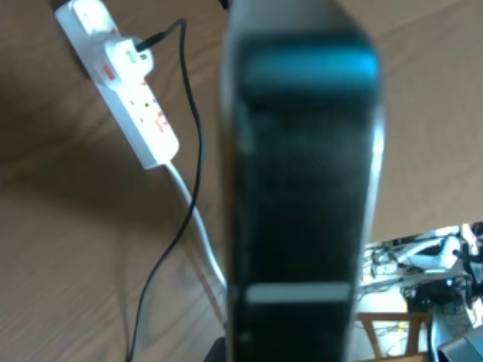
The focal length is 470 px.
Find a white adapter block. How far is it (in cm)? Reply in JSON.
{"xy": [118, 67], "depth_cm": 49.8}
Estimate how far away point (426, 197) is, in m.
0.93
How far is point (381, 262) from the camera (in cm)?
357.8
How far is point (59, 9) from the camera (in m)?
0.51
